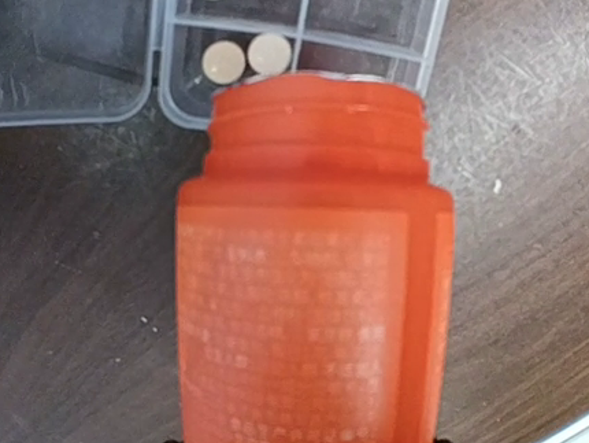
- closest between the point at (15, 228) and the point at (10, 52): The point at (10, 52)
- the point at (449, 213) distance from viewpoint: 7.3 centimeters
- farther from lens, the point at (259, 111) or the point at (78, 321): The point at (78, 321)
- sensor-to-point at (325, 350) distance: 6.3 centimeters
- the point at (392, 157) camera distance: 7.1 centimeters
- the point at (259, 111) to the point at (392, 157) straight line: 2.2 centimeters
